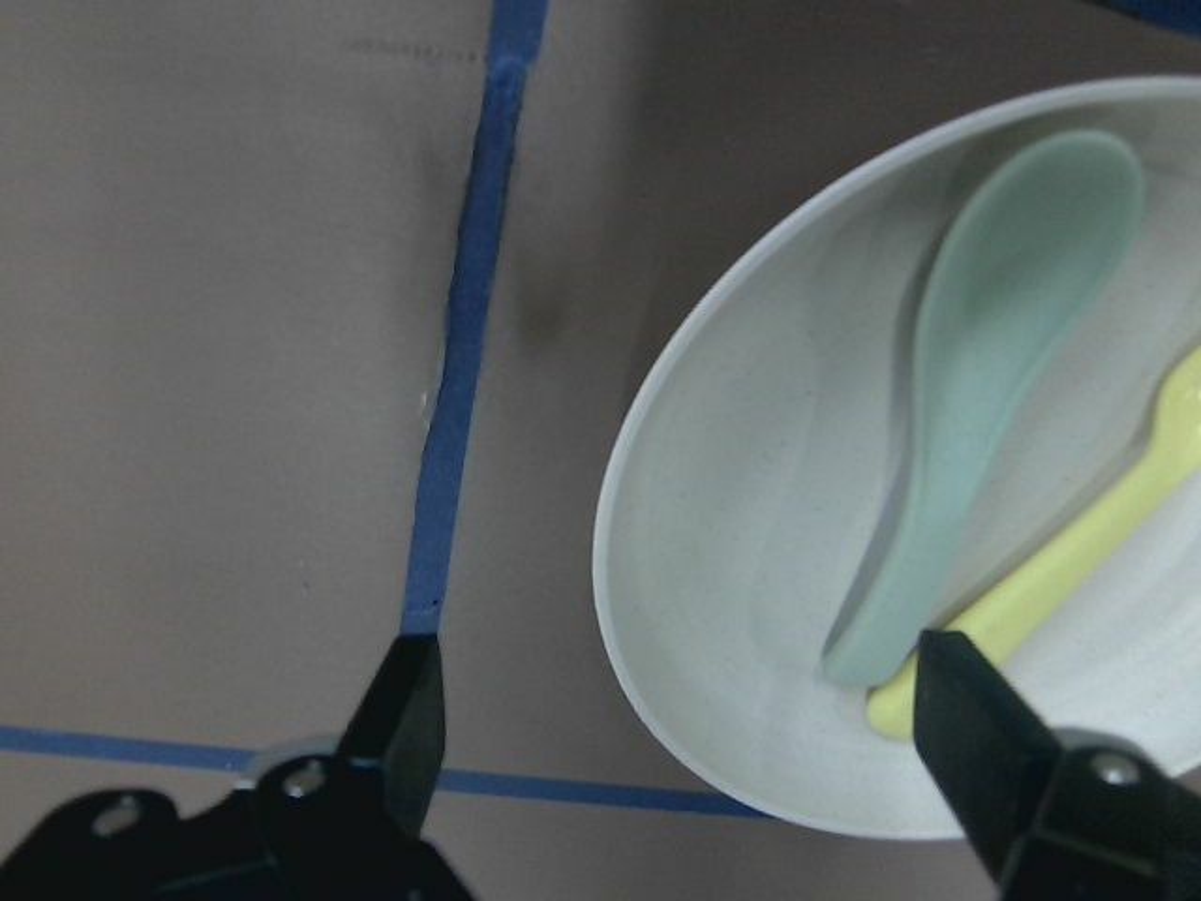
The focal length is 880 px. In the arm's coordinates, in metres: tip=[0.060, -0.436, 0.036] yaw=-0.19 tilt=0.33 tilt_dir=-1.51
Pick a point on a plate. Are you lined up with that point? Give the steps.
Plate: pixel (757, 458)
Going straight down, the gripper lands at: (649, 499)
Offset right in the picture ≈ 0.028 m
Offset up in the picture ≈ 0.004 m
Picture right, in the arm's axes = (cos(yaw), sin(yaw)) = (cos(-0.19), sin(-0.19)) = (0.982, -0.189)
Picture up, in the arm's axes = (-sin(yaw), cos(yaw)) = (0.189, 0.982)
Move = offset right * picture right + offset up * picture up = 0.028 * (0.982, -0.189) + 0.004 * (0.189, 0.982) = (0.028, -0.001) m
New position = tip + move = (0.060, -0.436) + (0.028, -0.001) = (0.088, -0.437) m
Length of the move = sqrt(0.028^2 + (-0.001)^2) = 0.028 m
Lined up (within 0.02 m)? 0.028 >= 0.02, so no
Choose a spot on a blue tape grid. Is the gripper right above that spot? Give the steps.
Blue tape grid: pixel (19, 740)
Going straight down, the gripper lands at: (649, 499)
Offset right in the picture ≈ -0.174 m
Offset up in the picture ≈ -0.074 m
Picture right, in the arm's axes = (cos(yaw), sin(yaw)) = (cos(-0.19), sin(-0.19)) = (0.982, -0.189)
Picture up, in the arm's axes = (-sin(yaw), cos(yaw)) = (0.189, 0.982)
Move = offset right * picture right + offset up * picture up = -0.174 * (0.982, -0.189) + (-0.074) * (0.189, 0.982) = (-0.185, -0.040) m
New position = tip + move = (0.060, -0.436) + (-0.185, -0.040) = (-0.125, -0.476) m
Length of the move = sqrt((-0.185)^2 + (-0.040)^2) = 0.189 m
Lined up (within 0.02 m)? 0.189 >= 0.02, so no
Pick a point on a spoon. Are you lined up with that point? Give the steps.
Spoon: pixel (1040, 235)
Going straight down, the gripper lands at: (649, 499)
Offset right in the picture ≈ 0.081 m
Offset up in the picture ≈ 0.058 m
Picture right, in the arm's axes = (cos(yaw), sin(yaw)) = (cos(-0.19), sin(-0.19)) = (0.982, -0.189)
Picture up, in the arm's axes = (-sin(yaw), cos(yaw)) = (0.189, 0.982)
Move = offset right * picture right + offset up * picture up = 0.081 * (0.982, -0.189) + 0.058 * (0.189, 0.982) = (0.091, 0.042) m
New position = tip + move = (0.060, -0.436) + (0.091, 0.042) = (0.151, -0.394) m
Length of the move = sqrt(0.091^2 + 0.042^2) = 0.100 m
Lined up (within 0.02 m)? 0.100 >= 0.02, so no
